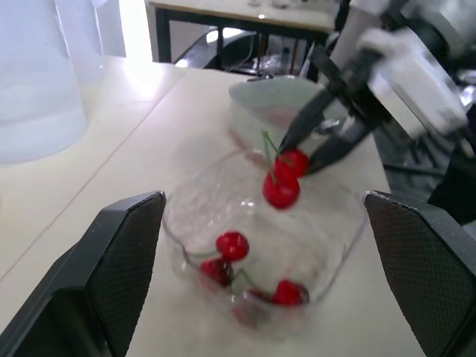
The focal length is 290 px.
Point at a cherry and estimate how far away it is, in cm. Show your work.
Location: (232, 243)
Edge pixels: (224, 233), (241, 259)
Apparent size = √((241 − 224)² + (259 − 233)²) = 31 px
Physical size ≈ 2.9 cm
Depth = focal length × physical size / apparent size = 290 × 2.9 / 31 = 27.1 cm
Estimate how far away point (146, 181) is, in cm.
37.5
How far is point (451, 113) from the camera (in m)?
0.14
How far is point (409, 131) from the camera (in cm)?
15.3
